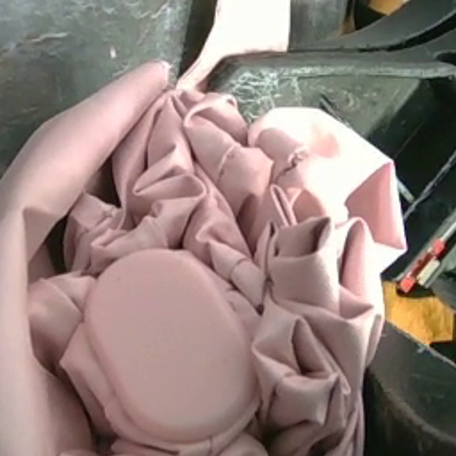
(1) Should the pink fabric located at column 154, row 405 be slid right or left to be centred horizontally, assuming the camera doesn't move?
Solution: right
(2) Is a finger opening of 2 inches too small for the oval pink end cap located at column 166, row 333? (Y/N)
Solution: N.
